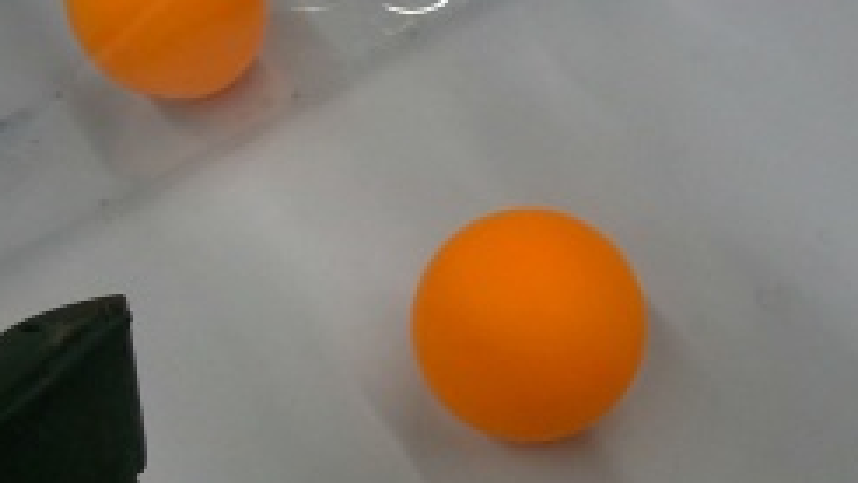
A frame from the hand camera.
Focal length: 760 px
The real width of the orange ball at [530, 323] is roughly 0.039 m.
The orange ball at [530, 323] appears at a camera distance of 0.118 m.
